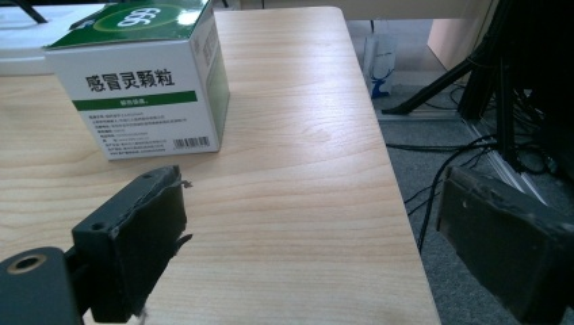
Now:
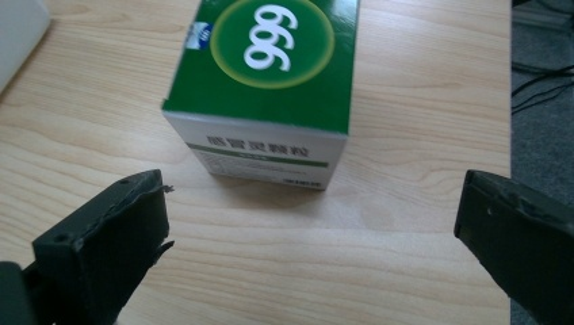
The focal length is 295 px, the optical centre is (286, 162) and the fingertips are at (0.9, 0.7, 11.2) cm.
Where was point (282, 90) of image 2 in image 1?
[142, 29]
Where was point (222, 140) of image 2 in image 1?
[99, 79]
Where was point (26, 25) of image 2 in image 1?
out of view
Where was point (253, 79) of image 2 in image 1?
[122, 29]
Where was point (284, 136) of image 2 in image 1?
[143, 52]
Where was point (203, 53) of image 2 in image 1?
[86, 28]
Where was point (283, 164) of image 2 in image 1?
[161, 107]
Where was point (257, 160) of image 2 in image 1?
[138, 107]
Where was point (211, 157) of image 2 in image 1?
[101, 122]
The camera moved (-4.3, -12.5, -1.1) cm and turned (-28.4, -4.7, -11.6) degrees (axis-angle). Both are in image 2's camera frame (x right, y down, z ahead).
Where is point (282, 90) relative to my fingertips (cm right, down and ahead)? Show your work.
Same point in image 1: (142, 29)
Lens distortion: small
Without the rotation = (142, 29) rotated by (28.4, 4.7, 11.6) degrees = (167, -256)
Parallax in y = -256 − 90 = -346 px
Pixels from centre = -256 − 162 = -418 px
Depth = (focal length × move down − pixels from centre × move ahead) / parallax = (295 × (-12.5) − (-418) × (-1.1)) / (-346) = (-3687.5 − 459.8) / (-346) = -4147.3 / (-346) = 12.0 cm
Right of the camera = (x − centre x) × depth / focal length = (282 − 286) × 12.0 / 295 = -0.2 cm
Down from the camera = (y − centre y) × depth / focal length = (90 − 162) × 12.0 / 295 = -2.9 cm
From the fingertips = (right, down, depth) − fingertips = (-0.2, -2.9, 12.0) − (0.9, 0.7, 11.2) = (-1.1, -3.6, 0.8) cm
Would closing now pinch that exact spot? no
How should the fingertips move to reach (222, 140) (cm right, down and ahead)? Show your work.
Same point in image 1: (99, 79)
Lens distortion: small
Without the rotation = (99, 79) rotated by (28.4, 4.7, 11.6) degrees = (114, -164)
Parallax in y = -164 − 140 = -304 px
Pixels from centre = -164 − 162 = -326 px
Depth = (focal length × move down − pixels from centre × move ahead) / parallax = (295 × (-12.5) − (-326) × (-1.1)) / (-304) = (-3687.5 − 358.6) / (-304) = -4046.1 / (-304) = 13.3 cm
Right of the camera = (x − centre x) × depth / focal length = (222 − 286) × 13.3 / 295 = -2.9 cm
Down from the camera = (y − centre y) × depth / focal length = (140 − 162) × 13.3 / 295 = -1.0 cm
From the fingertips = (right, down, depth) − fingertips = (-2.9, -1.0, 13.3) − (0.9, 0.7, 11.2) = (-3.8, -1.7, 2.1) cm
Would closing now pinch that exact spot? no
